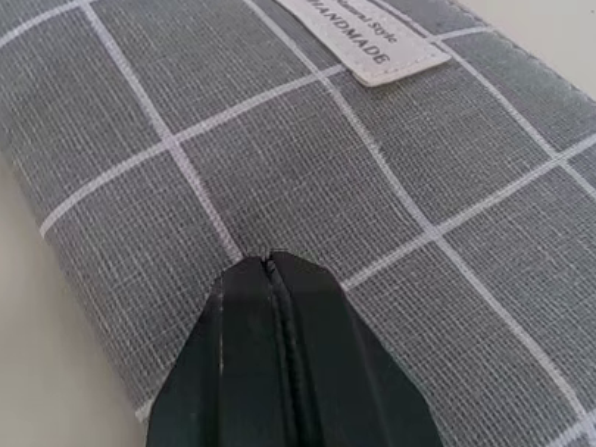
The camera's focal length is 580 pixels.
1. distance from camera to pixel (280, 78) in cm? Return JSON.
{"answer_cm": 11.8}
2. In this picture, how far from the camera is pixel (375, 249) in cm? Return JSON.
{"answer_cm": 10.5}
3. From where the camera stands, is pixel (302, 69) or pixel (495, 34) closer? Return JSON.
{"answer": "pixel (302, 69)"}
